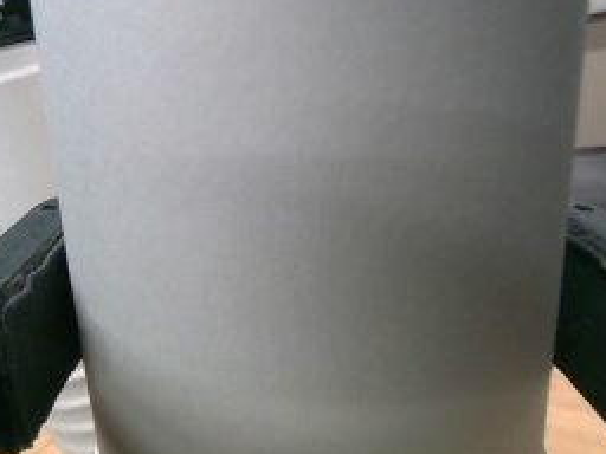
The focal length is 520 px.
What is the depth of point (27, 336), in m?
0.068
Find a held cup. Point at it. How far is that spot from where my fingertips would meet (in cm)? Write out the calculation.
Where the fingertips would meet: pixel (304, 211), depth ≈ 11.2 cm
Held cup: pixel (308, 183), depth ≈ 5.5 cm
Ahead = object depth - fingertip depth = 5.5 - 11.2 = -5.7 cm
Right of the fingertips ≈ -0.4 cm
Down from the fingertips ≈ -0.6 cm
Straight-line distance = √(ahead² + right² + down²) = √((-5.7)² + (-0.4)² + (-0.6)²) = 5.7 cm
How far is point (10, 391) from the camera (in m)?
0.066
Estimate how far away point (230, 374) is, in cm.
6.2
